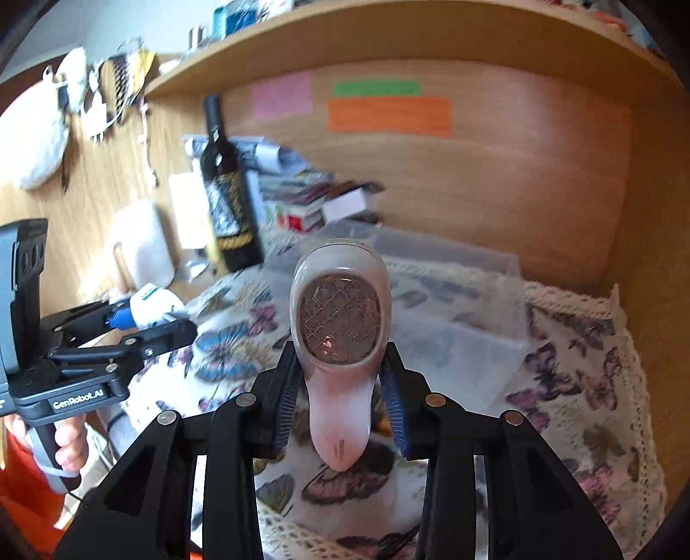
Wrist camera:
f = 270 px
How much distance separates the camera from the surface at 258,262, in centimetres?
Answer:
About 43.2 cm.
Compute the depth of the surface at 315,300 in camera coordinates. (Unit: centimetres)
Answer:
About 9.7 cm.
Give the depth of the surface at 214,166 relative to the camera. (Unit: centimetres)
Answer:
About 32.8 cm.
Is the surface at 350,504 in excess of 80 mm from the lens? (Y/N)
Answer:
Y.
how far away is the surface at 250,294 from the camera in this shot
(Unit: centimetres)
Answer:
About 35.5 cm.
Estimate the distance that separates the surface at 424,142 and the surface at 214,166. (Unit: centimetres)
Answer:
About 31.8 cm.
